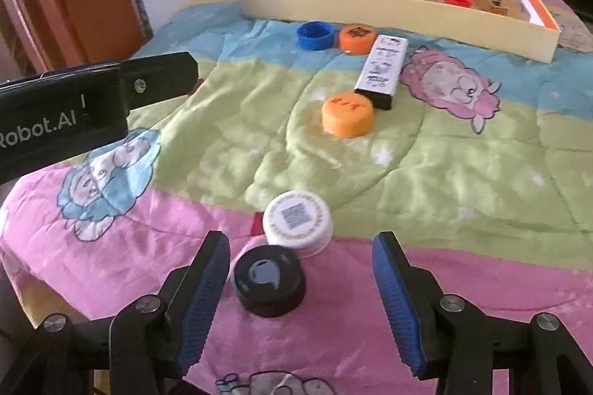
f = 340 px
### Depth estimate for the orange cap at pixel (x=347, y=114), please. Round it.
19 centimetres

### What's the distance to the blue cap at pixel (x=314, y=36) from the camera position? Round it.
27 centimetres

### For my lab report, what is the width of the orange cap at pixel (x=347, y=114)? Round it.
3 centimetres

### Roughly how far is the blue cap at pixel (x=314, y=36) from the orange cap at pixel (x=347, y=114) in the actual scene? Round it.
12 centimetres

